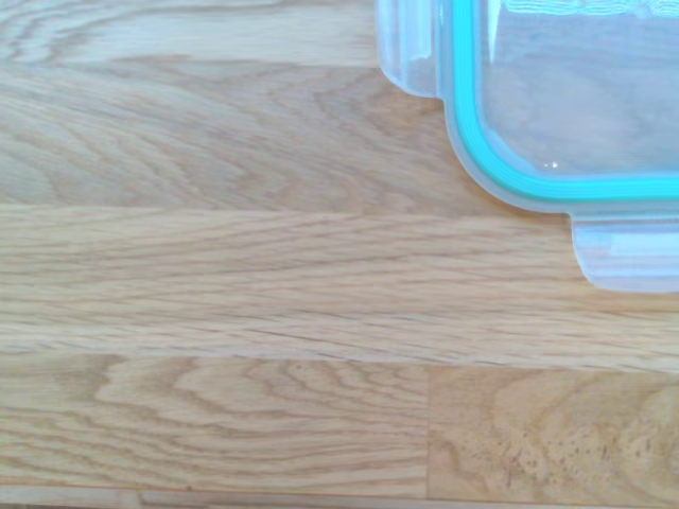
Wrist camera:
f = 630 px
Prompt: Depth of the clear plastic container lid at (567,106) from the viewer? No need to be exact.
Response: 8 inches

